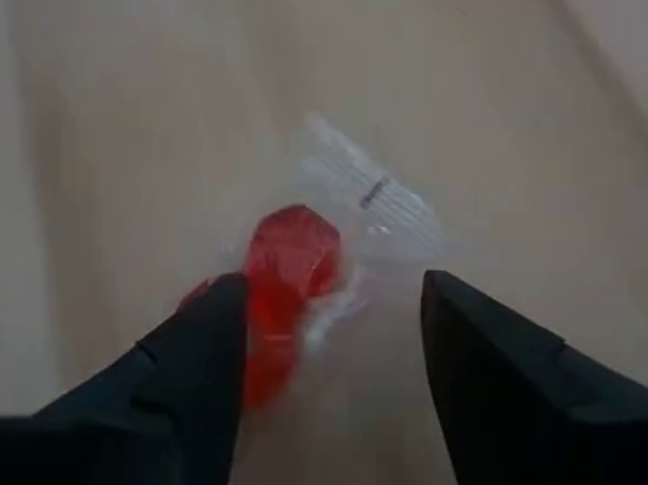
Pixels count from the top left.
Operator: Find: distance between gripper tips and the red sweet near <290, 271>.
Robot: 0.3in
